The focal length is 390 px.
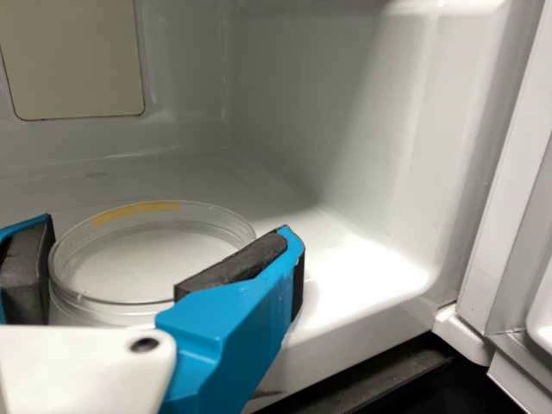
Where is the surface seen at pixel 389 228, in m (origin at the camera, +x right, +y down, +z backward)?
(0.068, 0.014, -0.227)

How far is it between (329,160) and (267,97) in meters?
0.096

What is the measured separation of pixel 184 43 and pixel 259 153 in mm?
121

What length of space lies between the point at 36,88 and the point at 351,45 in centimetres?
25.5

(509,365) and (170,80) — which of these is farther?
(170,80)

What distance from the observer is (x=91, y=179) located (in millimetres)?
316

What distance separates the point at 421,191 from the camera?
0.202 metres

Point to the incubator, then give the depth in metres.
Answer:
[362,130], 0.236 metres

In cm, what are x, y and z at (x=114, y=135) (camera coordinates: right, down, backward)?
(-14.6, -6.3, -36.0)

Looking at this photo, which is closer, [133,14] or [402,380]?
[402,380]

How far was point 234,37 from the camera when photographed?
366mm

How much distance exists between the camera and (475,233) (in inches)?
7.58

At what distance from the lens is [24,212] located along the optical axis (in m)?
0.262

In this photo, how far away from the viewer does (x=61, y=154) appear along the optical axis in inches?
13.62

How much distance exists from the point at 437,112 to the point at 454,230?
0.058m

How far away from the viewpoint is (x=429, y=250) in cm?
20.4

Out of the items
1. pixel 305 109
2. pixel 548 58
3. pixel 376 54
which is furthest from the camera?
pixel 305 109

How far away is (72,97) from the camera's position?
1.094ft
